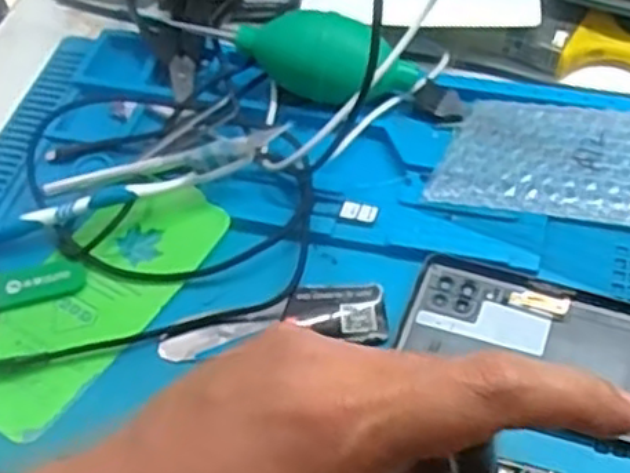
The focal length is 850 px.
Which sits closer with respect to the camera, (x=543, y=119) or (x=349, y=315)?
(x=349, y=315)

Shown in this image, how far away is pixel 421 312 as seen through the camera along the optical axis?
42.0cm

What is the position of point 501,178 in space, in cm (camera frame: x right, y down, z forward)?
(9.8, -2.9, 44.1)

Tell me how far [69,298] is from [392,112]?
212 mm

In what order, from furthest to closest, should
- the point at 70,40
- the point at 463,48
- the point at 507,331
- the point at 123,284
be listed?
the point at 70,40 > the point at 463,48 > the point at 123,284 > the point at 507,331

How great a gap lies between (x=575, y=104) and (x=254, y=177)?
0.186 metres

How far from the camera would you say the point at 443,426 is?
0.709ft

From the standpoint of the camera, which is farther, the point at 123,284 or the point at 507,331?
the point at 123,284

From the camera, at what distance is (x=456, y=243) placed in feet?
1.449

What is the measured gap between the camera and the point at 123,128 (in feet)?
1.708

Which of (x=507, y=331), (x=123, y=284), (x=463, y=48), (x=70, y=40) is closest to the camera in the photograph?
(x=507, y=331)

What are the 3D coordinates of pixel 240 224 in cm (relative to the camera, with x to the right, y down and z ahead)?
(-3.9, -0.5, 45.9)

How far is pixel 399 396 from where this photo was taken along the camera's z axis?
0.219 metres

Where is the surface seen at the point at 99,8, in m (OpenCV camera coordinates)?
(-0.143, -0.152, 0.609)

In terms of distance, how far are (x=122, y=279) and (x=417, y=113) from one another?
0.197 metres

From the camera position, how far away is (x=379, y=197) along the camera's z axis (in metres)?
0.466

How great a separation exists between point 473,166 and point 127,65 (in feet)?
0.783

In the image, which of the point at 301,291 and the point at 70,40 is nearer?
the point at 301,291

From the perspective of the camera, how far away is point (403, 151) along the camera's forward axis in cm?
48.8

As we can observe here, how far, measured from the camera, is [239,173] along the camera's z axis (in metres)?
0.484

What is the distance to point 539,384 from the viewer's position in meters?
0.219

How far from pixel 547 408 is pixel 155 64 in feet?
1.309

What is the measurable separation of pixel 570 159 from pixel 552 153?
0.011 m
